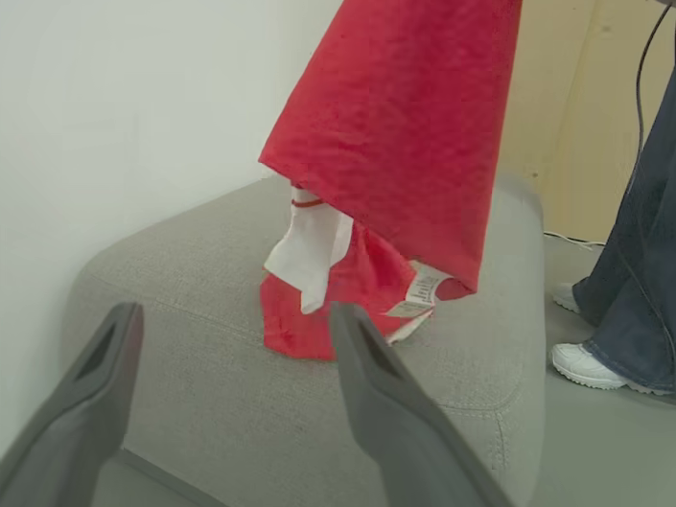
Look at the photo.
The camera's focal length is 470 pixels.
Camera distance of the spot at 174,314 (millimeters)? about 477mm
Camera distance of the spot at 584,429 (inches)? about 36.0in
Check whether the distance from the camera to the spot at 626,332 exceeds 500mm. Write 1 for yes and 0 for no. 1
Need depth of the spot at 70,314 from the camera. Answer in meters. about 0.535m
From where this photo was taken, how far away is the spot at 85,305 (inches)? about 20.3in
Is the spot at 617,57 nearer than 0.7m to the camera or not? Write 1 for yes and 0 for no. 0
